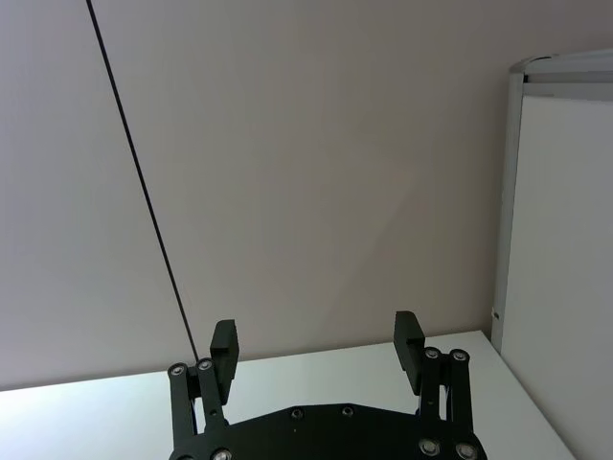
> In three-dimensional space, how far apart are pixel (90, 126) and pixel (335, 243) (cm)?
It comes to 32.2 centimetres.
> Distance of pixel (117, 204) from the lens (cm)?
The camera is 46.5 centimetres from pixel (117, 204).
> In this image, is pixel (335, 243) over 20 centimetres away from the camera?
yes
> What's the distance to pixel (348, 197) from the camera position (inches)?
It's about 18.3 inches away.
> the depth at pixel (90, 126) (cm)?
Estimated at 42.8 centimetres.
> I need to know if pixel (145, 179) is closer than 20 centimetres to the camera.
no
